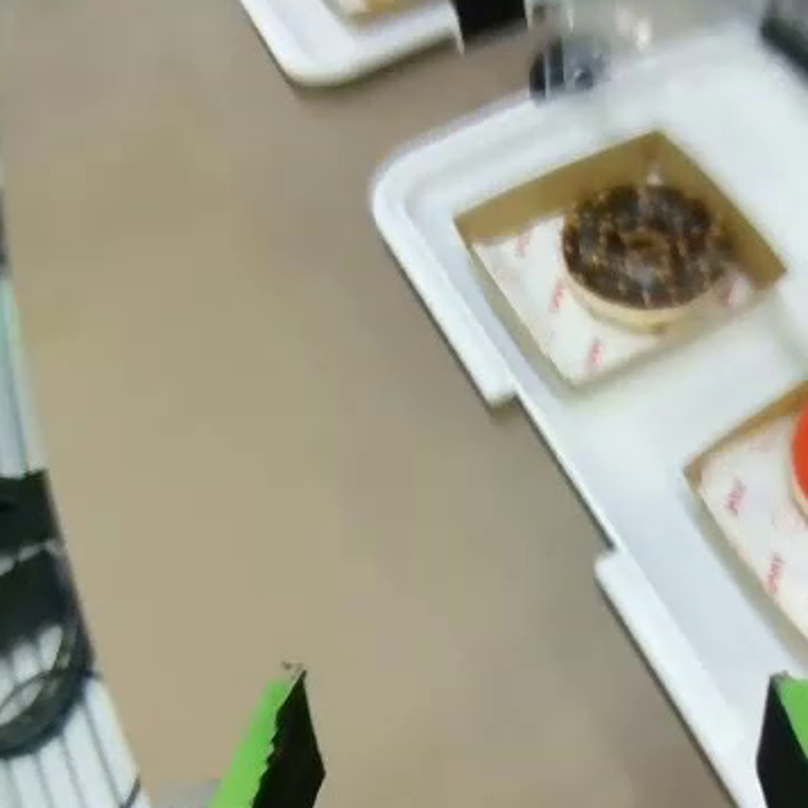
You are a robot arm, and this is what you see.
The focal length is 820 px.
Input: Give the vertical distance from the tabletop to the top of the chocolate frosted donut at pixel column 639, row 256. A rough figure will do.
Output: 40 mm
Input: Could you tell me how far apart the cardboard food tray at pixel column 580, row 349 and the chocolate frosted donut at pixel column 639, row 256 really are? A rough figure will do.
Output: 59 mm
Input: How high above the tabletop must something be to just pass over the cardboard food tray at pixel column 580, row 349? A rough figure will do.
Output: 28 mm
